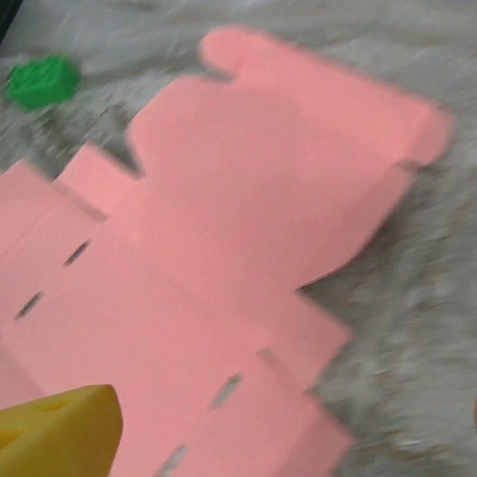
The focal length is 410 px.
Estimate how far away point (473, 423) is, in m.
0.189
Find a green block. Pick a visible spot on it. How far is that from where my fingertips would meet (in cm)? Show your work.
Where the fingertips would meet: at (298, 401), depth: about 9.3 cm
Green block: at (40, 83), depth: about 32.6 cm
Ahead = object depth - fingertip depth = 32.6 - 9.3 = 23.3 cm
Right of the fingertips: about -20.8 cm
Down from the fingertips: about -17.0 cm
Distance = sqrt(ahead^2 + right^2 + down^2) = sqrt(23.3^2 + (-20.8)^2 + (-17.0)^2) = 35.6 cm
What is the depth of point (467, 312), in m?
0.209
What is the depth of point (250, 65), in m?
0.310
